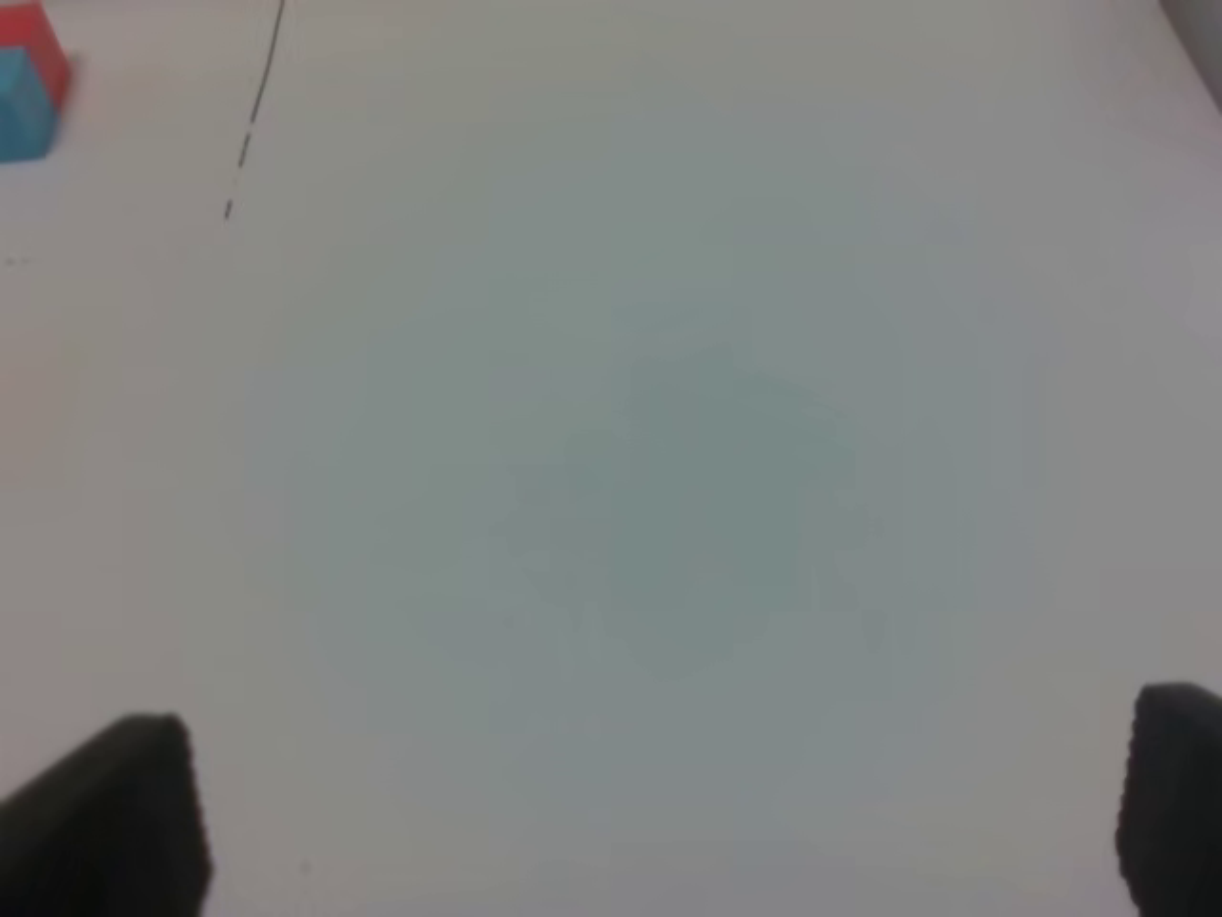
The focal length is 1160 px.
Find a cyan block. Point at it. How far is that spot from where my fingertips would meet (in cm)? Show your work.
Where the fingertips would meet: pixel (639, 749), depth ≈ 12.0 cm
Cyan block: pixel (27, 113), depth ≈ 58.1 cm
Ahead = object depth - fingertip depth = 58.1 - 12.0 = 46.1 cm
Right of the fingertips ≈ -29.3 cm
Down from the fingertips ≈ -20.1 cm
Total distance = √(ahead² + right² + down²) = √(46.1² + (-29.3)² + (-20.1)²) = 58.2 cm
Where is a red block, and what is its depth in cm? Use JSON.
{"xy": [27, 29], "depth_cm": 59.1}
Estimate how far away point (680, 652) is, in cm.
40.8
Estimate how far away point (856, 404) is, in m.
0.48
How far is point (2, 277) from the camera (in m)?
0.53
